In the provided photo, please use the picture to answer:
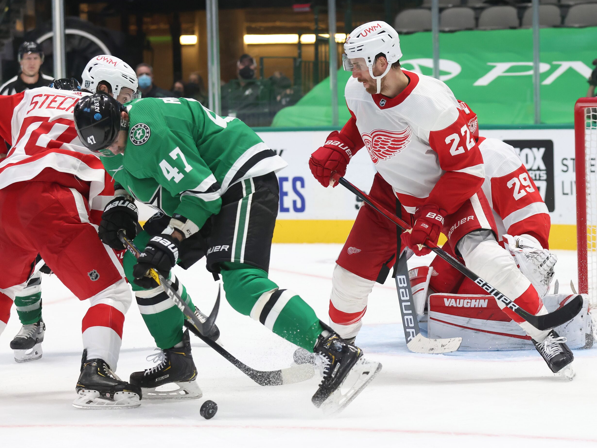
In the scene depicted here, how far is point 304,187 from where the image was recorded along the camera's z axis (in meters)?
13.6

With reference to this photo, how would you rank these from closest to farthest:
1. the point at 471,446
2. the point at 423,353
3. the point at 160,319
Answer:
1. the point at 471,446
2. the point at 160,319
3. the point at 423,353

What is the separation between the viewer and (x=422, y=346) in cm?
625

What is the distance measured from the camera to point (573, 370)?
5.40m

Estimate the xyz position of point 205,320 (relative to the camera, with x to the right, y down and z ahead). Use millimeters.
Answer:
(-281, 292, 4818)

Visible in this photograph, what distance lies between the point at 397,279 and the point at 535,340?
3.12 ft

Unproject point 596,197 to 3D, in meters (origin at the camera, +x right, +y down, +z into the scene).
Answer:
(1.95, -0.17, 10.48)

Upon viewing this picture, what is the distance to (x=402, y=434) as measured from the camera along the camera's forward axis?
421 centimetres

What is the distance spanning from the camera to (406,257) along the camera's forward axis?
6.28 metres

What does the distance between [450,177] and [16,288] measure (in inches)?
61.2

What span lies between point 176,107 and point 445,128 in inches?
37.1

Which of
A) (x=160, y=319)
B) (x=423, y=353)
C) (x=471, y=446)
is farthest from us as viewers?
(x=423, y=353)

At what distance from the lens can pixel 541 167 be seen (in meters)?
12.3

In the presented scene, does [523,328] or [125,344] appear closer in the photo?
[523,328]

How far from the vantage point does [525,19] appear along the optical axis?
14.1 m

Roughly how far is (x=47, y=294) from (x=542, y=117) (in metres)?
5.21

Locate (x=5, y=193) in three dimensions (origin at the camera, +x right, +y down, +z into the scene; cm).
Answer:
(-96, -10, 522)

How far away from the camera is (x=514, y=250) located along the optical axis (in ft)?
20.6

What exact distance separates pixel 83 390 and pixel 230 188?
76 cm

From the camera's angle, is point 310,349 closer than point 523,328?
Yes

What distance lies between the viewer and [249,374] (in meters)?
5.13

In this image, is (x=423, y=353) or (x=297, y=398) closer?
(x=297, y=398)

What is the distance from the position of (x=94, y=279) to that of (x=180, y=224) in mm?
675
